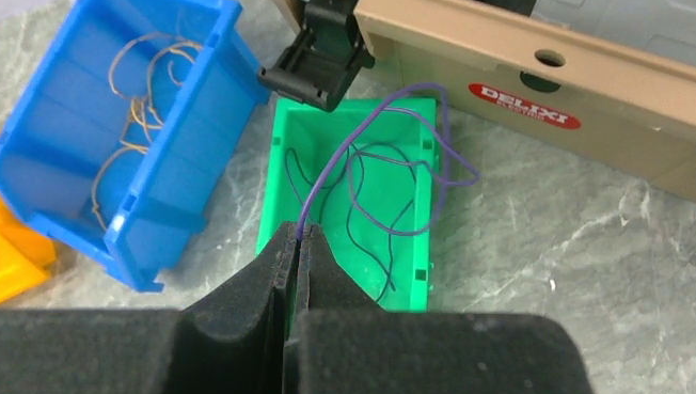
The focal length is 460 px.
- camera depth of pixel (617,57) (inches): 9
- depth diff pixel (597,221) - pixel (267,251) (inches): 10
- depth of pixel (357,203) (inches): 16
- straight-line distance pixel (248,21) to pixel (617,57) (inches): 14
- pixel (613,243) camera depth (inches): 14
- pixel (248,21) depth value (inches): 18
